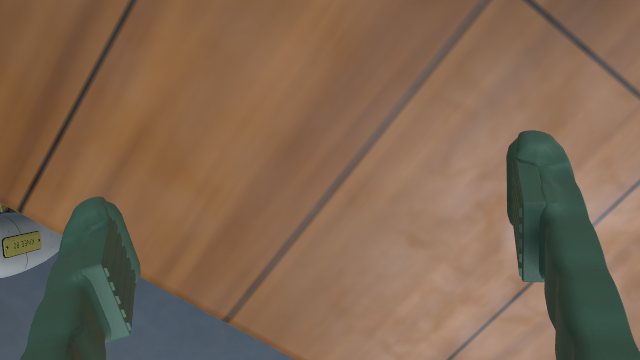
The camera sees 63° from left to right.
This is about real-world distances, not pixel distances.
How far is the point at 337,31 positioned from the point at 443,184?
0.098 m

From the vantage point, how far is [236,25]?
24.3 cm

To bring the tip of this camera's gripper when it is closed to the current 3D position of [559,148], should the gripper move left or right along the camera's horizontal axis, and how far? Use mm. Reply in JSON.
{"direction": "right", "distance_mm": 72}

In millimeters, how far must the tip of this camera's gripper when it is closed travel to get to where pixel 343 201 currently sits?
106

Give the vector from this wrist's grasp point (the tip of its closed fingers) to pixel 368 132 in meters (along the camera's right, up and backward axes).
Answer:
(0.026, 0.033, -0.089)

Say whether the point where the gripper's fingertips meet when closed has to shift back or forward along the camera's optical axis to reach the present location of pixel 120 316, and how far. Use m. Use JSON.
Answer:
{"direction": "back", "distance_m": 0.030}

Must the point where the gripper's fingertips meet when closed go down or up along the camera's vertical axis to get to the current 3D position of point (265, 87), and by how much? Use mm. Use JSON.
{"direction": "up", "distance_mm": 54}

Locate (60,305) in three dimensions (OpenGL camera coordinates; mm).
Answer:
(-63, -31, -128)

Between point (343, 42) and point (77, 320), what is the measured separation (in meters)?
0.171

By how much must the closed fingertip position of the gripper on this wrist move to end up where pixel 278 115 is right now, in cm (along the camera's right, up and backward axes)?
(-1.9, 4.1, -8.5)

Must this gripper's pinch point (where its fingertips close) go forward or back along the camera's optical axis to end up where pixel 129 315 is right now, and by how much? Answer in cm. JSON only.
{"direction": "back", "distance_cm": 2.4}

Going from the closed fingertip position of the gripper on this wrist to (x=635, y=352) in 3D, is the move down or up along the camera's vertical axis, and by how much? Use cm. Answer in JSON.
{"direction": "down", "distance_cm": 2.0}

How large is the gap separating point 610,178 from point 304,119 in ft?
0.540

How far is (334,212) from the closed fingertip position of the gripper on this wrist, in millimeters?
109

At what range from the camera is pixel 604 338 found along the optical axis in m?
0.092

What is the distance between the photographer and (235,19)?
0.241 m

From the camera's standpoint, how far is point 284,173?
0.275m

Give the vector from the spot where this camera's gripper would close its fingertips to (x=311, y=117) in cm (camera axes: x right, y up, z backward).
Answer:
(-0.2, 4.0, -8.5)

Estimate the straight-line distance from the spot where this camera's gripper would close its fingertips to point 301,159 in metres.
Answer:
0.097

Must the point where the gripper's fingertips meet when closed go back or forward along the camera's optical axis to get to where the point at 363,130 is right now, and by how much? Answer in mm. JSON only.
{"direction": "forward", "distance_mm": 88}
